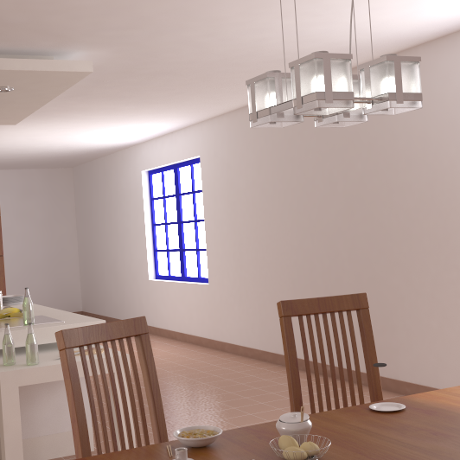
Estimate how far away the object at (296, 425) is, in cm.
204.7
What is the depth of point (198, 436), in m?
2.078
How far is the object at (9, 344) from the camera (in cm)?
428.2
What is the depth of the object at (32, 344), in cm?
423.6
